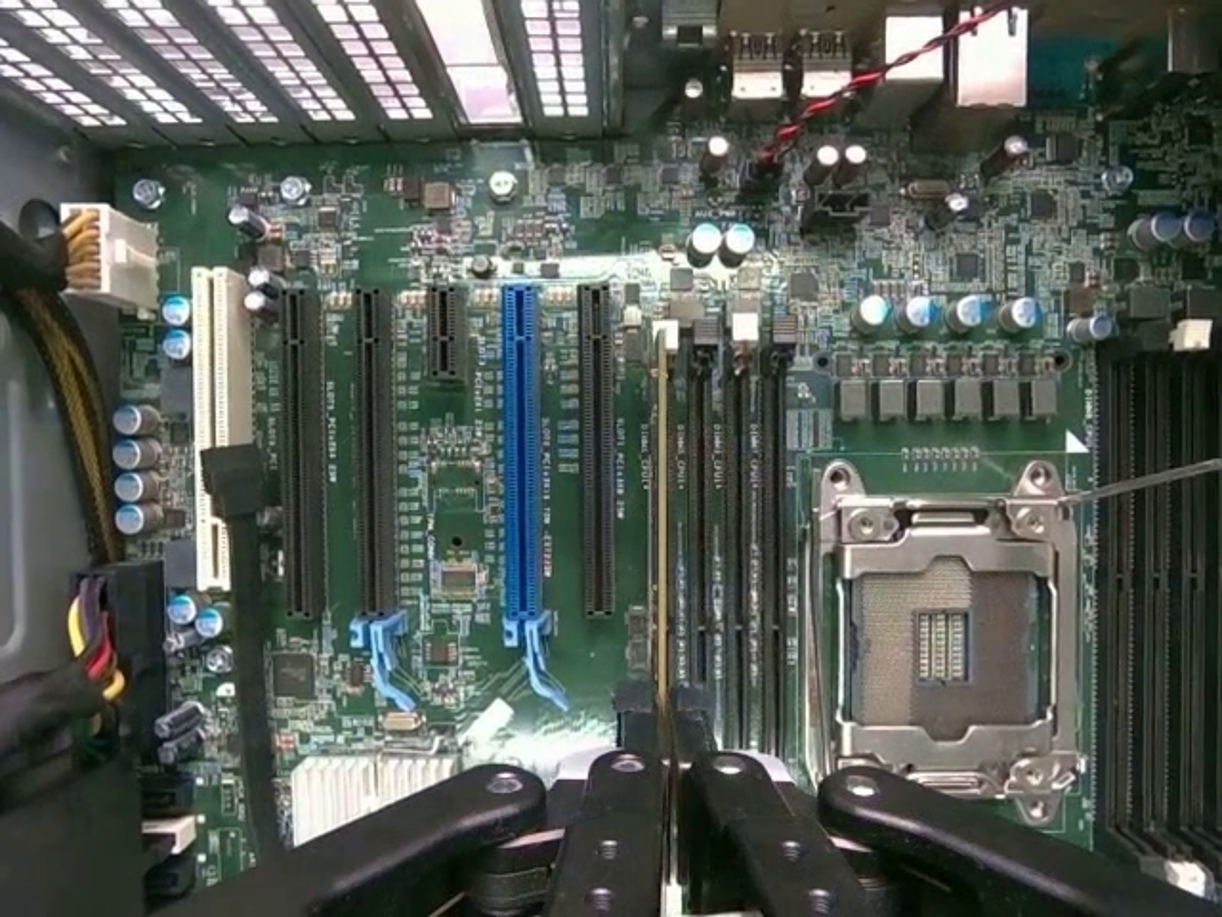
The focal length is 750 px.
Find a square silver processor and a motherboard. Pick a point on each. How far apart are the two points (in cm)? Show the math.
Square silver processor: at (951, 591), depth ≈ 20.6 cm
Motherboard: at (604, 415), depth ≈ 20.6 cm
Difference in the image plane ≈ 10.7 cm
Depth difference = 20.6 - 20.6 = 0.0 cm
Total distance = sqrt(difference in the image plane^2 + depth difference^2) = sqrt(10.7^2 + 0.0^2) = 10.7 cm
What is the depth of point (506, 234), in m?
0.209
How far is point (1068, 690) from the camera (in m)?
0.207
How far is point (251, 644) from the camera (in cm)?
20.1
